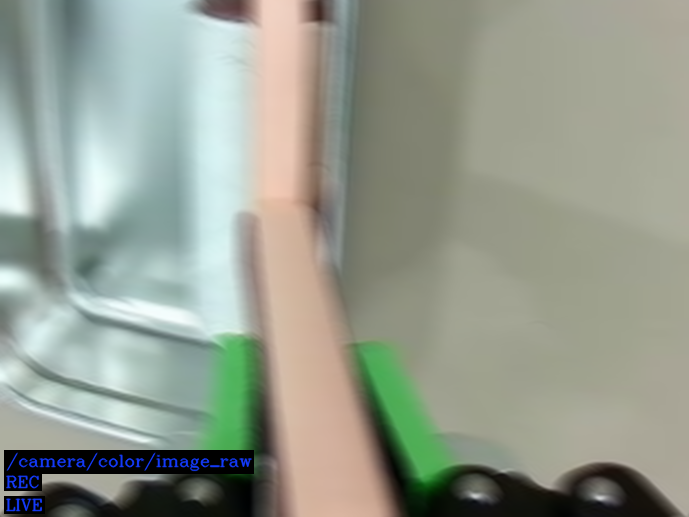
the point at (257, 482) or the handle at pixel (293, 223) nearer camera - the point at (257, 482)
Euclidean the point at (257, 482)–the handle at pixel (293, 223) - 77 mm
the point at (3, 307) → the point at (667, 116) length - 230 mm
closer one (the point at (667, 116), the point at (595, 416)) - the point at (667, 116)
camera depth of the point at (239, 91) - 199 mm
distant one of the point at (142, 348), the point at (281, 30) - the point at (142, 348)
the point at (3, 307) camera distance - 266 mm
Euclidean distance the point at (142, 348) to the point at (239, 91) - 125 mm
